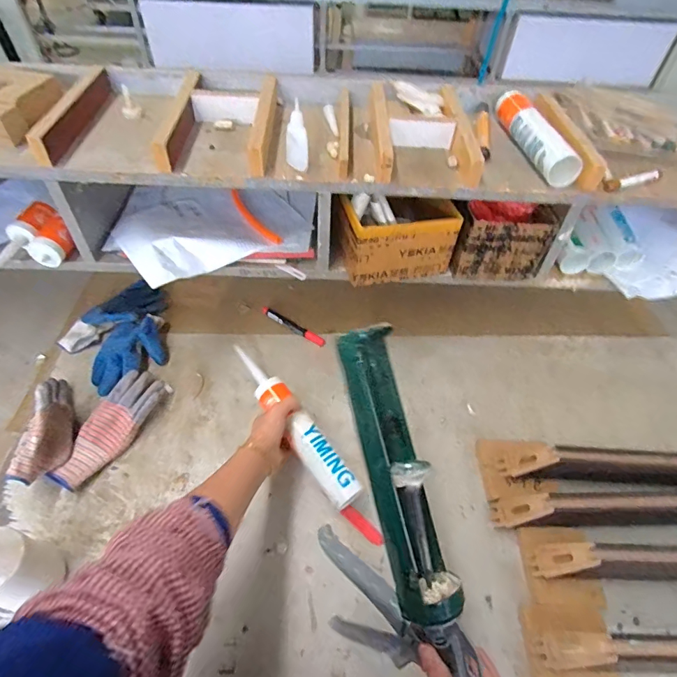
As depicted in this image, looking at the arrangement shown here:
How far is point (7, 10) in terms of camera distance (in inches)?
39.12

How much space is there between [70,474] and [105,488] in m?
0.052

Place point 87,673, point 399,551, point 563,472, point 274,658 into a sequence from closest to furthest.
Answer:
point 87,673 < point 399,551 < point 274,658 < point 563,472

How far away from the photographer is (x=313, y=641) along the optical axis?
20.87 inches

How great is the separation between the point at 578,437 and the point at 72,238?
856mm

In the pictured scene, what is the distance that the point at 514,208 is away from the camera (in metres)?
0.661

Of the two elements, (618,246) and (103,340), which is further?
(103,340)

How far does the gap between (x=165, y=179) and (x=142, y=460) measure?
1.375ft

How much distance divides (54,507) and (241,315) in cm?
44.0

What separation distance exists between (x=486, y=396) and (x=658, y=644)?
38.3 cm

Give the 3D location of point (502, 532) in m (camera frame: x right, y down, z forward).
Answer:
(0.233, 0.276, 0.614)

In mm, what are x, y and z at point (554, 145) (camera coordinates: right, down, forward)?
(300, -268, 600)

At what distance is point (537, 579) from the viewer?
566 millimetres

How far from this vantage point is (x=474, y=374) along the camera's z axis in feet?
2.618

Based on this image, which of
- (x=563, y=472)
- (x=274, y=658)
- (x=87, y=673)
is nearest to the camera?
(x=87, y=673)

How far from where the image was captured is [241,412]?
2.402ft

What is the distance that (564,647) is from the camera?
1.662 feet

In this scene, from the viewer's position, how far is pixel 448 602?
342 mm

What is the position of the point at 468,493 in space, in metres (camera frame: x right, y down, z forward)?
(0.196, 0.233, 0.649)

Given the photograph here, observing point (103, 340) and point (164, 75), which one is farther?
point (103, 340)

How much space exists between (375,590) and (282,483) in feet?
0.876

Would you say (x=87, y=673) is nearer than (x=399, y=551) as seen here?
Yes

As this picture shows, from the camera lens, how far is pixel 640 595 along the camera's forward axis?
22.34 inches
